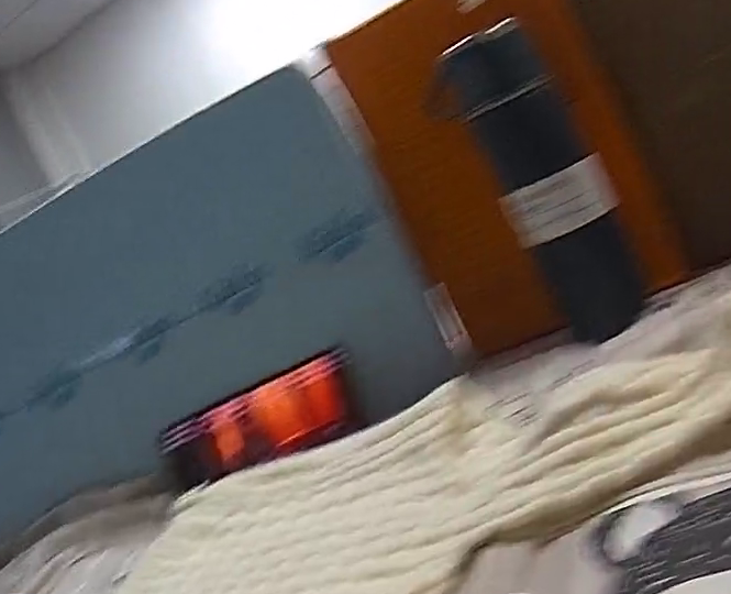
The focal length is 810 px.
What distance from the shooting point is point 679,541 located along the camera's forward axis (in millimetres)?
256

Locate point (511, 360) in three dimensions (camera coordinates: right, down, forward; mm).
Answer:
(111, 46, 617)

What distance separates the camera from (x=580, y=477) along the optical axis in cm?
31.0

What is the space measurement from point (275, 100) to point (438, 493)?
1.163 feet

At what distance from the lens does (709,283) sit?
52.4 centimetres

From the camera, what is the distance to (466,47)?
1.726 feet

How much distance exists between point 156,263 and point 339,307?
5.77 inches

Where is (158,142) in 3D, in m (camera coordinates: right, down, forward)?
(-0.158, -0.123, 0.619)

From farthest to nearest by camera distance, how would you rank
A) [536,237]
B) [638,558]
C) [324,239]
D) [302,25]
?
[302,25] → [324,239] → [536,237] → [638,558]

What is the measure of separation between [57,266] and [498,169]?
1.159ft

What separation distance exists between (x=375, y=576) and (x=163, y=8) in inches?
173.49

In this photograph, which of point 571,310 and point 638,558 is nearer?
point 638,558

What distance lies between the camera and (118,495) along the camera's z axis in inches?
25.26

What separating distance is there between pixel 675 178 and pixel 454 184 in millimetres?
170

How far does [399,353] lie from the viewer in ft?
2.059

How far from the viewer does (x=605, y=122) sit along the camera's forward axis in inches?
22.99

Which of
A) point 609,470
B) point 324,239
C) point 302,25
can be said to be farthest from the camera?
point 302,25

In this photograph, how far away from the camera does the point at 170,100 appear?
428.9 centimetres

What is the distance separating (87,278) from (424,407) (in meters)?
0.327

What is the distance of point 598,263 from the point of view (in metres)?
0.540

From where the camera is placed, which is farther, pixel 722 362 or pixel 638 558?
pixel 722 362

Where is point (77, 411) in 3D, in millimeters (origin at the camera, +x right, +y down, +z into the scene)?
(-238, 92, 646)

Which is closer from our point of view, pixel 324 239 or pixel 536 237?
pixel 536 237
